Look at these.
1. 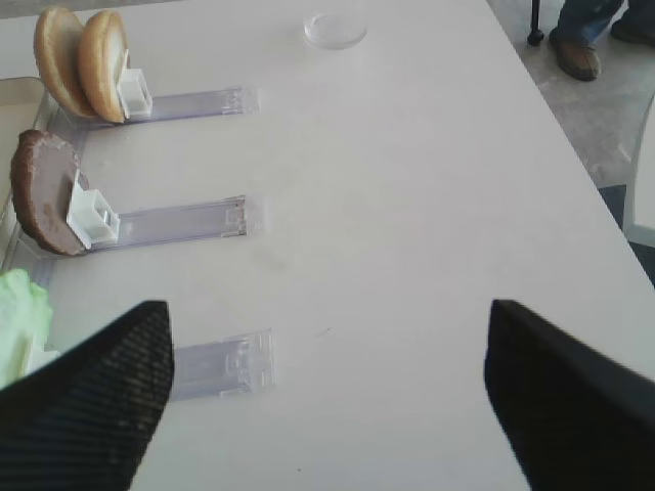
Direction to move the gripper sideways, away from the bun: right.
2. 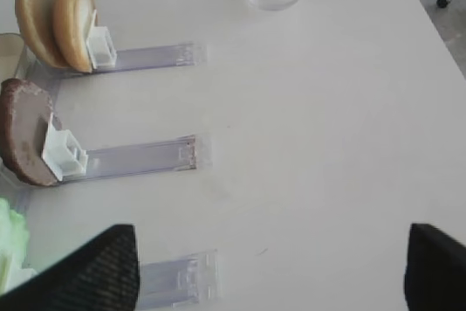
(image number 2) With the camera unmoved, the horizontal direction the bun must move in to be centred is right.
